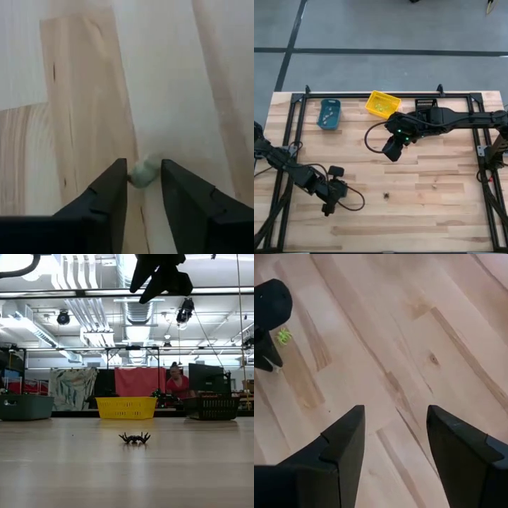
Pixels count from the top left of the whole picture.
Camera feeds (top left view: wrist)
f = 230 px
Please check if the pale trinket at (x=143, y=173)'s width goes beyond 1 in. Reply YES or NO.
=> NO
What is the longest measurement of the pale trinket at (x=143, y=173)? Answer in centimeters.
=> 2.0
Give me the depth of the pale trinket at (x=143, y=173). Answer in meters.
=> 0.115
